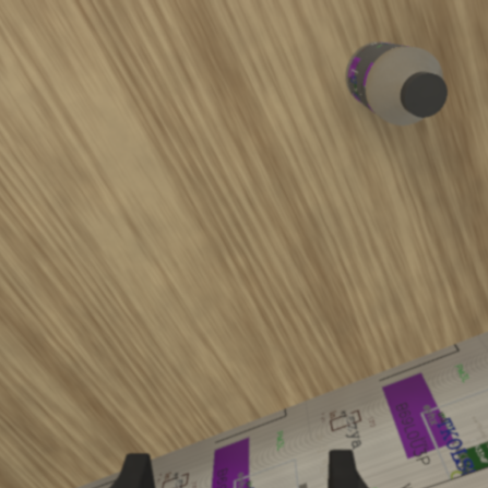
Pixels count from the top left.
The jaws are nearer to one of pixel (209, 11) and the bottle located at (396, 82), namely the bottle located at (396, 82).
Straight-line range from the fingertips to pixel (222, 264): 0.45 metres.
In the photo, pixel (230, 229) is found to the left of the gripper.
